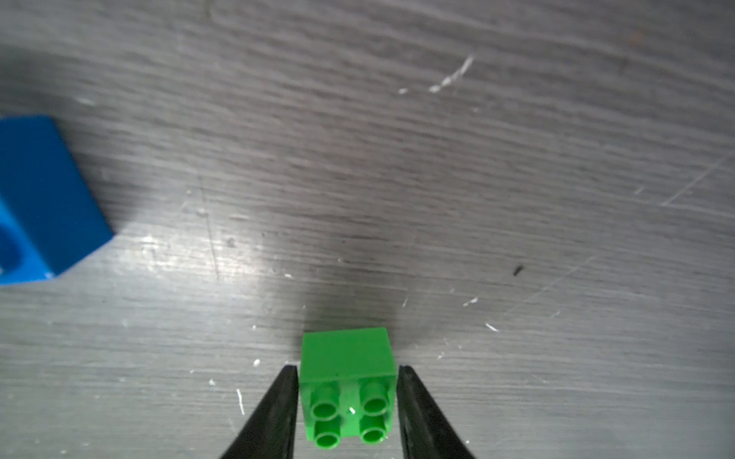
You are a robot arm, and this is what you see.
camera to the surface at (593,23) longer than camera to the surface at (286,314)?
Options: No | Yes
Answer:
No
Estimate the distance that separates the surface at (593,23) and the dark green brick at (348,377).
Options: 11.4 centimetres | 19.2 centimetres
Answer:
11.4 centimetres
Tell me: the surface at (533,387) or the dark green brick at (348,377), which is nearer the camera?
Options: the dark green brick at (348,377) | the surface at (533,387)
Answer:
the dark green brick at (348,377)
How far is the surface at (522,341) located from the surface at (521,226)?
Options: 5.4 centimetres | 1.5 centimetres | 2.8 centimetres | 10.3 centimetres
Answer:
5.4 centimetres
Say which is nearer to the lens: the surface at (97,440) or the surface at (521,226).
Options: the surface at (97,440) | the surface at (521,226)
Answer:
the surface at (521,226)
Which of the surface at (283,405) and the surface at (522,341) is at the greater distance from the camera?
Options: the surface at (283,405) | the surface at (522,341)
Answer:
the surface at (522,341)
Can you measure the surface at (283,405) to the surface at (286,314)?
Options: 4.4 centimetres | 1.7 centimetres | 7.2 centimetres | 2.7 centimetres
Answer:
2.7 centimetres
